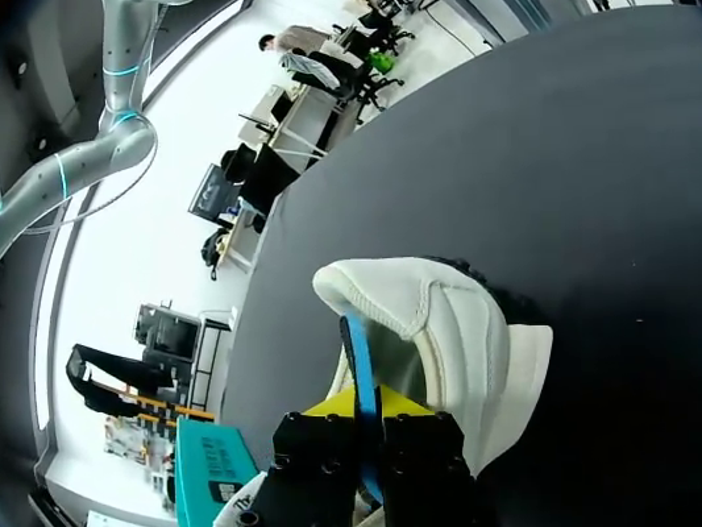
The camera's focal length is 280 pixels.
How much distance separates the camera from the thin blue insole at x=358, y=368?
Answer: 10.0 cm
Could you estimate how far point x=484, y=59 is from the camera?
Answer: 26.2 cm
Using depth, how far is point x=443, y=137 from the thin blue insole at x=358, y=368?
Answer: 27.3 cm
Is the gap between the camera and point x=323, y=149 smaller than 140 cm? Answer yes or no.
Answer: no
